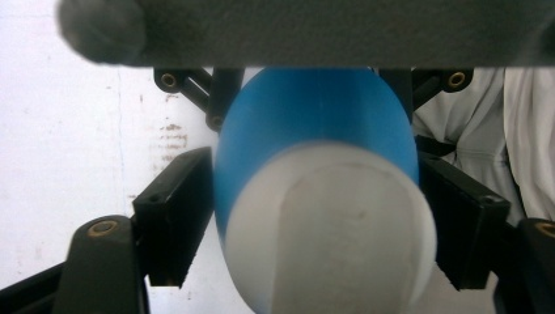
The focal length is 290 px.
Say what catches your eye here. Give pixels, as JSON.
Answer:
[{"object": "white cap", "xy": [327, 236]}]

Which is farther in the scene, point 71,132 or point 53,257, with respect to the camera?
point 53,257

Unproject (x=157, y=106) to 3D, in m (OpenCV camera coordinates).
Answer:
(-0.133, -0.056, 0.313)

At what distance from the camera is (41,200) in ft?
1.108

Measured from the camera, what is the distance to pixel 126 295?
64 mm

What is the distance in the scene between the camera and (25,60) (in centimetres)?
31.7

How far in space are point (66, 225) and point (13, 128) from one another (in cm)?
12.7

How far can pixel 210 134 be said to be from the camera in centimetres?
31.4

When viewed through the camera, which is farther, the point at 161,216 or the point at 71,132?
the point at 71,132

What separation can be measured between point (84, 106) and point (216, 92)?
1.019ft

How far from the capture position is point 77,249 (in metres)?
0.078

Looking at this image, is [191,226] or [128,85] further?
[128,85]

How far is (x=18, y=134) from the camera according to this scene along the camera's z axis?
12.95 inches

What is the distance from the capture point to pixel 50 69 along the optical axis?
0.316m

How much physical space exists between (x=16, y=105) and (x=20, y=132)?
0.032 meters

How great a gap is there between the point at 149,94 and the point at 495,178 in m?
0.464

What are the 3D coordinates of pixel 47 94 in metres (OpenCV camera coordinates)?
(-0.262, -0.071, 0.320)

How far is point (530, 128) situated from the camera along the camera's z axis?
1.152 feet
